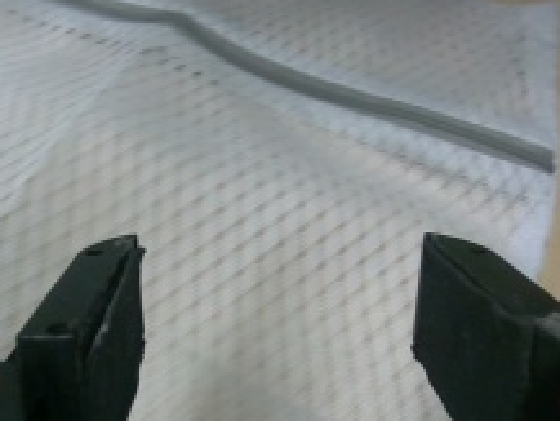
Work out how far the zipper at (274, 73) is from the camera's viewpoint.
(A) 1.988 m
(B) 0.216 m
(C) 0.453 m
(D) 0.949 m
B
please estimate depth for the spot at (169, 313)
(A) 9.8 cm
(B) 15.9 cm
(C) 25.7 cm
B
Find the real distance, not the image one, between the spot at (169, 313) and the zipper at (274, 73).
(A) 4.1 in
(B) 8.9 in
A
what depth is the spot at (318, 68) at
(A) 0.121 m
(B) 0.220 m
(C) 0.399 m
B
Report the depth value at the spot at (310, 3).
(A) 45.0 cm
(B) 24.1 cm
B
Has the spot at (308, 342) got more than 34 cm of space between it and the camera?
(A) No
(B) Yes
A
